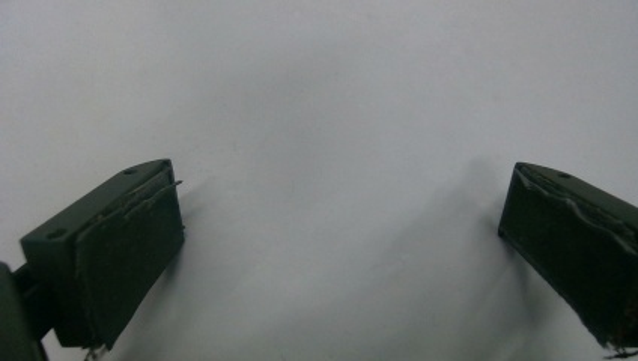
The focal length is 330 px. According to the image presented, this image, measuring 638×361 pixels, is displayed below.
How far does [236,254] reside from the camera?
9.3 cm

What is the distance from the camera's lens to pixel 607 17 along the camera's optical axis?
0.460 feet

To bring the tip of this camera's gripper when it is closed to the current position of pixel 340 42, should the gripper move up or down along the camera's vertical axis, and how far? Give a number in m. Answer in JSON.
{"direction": "up", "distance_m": 0.056}

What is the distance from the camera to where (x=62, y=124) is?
4.20 inches

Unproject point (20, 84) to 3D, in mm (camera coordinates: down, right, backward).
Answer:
(-33, -103, -112)

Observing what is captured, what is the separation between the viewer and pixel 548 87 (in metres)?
0.123

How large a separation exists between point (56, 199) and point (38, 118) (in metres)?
0.032

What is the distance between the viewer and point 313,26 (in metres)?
0.131

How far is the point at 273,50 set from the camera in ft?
0.408

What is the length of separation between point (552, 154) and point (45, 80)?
17.8cm

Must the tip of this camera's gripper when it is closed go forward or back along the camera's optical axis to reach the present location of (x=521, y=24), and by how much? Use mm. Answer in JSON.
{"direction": "forward", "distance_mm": 25}

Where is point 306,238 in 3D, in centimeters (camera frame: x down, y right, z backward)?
(1.7, -0.4, -9.6)

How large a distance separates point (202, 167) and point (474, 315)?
0.091 meters

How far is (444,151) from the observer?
0.110 meters

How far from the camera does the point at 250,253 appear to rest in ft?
0.308

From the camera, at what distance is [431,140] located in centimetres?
11.1

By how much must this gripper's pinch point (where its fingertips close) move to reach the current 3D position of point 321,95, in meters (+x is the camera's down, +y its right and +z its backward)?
(-0.032, -0.009, -0.005)

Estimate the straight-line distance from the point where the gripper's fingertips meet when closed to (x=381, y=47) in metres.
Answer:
0.058

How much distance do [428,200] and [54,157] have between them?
0.387ft

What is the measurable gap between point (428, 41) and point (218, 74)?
8.3 cm

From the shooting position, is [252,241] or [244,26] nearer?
[252,241]

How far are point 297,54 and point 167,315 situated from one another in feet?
0.319

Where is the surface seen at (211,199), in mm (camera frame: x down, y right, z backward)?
(6, -33, -99)

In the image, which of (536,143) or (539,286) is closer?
(539,286)

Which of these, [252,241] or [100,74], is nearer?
[252,241]
